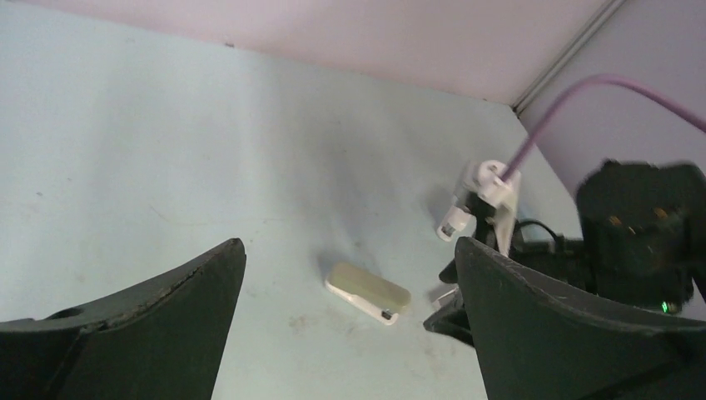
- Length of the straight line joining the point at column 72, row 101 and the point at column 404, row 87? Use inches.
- About 25.0 in.
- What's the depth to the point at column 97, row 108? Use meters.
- The camera is 0.487 m from the point at column 97, row 108.
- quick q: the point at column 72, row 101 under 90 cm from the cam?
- yes
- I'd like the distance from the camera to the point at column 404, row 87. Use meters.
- The point at column 404, row 87 sits about 0.849 m away.
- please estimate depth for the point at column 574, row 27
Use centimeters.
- Approximately 87.0 cm.
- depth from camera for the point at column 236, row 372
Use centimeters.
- The point at column 236, row 372 sits about 36.7 cm away.
